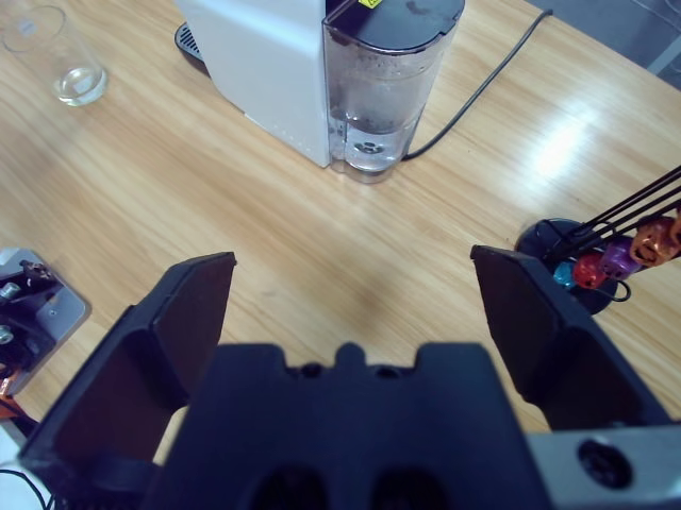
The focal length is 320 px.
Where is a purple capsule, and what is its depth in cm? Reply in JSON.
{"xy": [618, 265], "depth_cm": 24.5}
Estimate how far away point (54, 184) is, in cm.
36.0
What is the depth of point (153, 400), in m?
0.077
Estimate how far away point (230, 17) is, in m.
0.260
